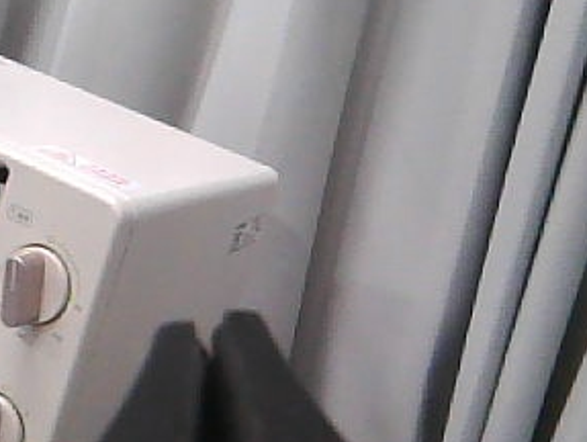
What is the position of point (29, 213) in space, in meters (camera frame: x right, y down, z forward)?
(-0.122, -0.003, 0.459)

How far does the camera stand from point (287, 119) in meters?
0.709

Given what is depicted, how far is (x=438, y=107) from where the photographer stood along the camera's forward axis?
712 millimetres

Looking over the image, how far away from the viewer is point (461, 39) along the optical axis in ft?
2.290

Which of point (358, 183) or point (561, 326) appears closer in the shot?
point (561, 326)

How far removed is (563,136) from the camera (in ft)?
2.196

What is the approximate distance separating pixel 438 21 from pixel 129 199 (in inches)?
13.28

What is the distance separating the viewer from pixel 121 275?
466mm

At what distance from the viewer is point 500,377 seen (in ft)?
2.280

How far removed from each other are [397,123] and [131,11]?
21.9 cm

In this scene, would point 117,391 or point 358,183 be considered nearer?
point 117,391

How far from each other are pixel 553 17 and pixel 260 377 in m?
0.603

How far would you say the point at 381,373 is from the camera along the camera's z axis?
0.744 metres

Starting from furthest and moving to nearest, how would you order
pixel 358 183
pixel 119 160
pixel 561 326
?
pixel 358 183 > pixel 561 326 > pixel 119 160

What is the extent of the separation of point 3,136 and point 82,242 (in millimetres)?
76

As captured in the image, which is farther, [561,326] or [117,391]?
[561,326]

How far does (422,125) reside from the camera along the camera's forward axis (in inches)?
28.35

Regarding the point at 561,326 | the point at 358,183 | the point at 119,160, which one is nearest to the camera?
the point at 119,160

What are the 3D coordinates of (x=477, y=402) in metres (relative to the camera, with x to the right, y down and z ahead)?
(0.122, 0.119, 0.699)

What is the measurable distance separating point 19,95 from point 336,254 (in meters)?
0.280

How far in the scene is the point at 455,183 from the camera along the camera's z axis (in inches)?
27.76

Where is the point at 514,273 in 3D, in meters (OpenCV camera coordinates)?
(0.144, 0.033, 0.681)

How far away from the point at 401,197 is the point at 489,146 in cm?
7.8
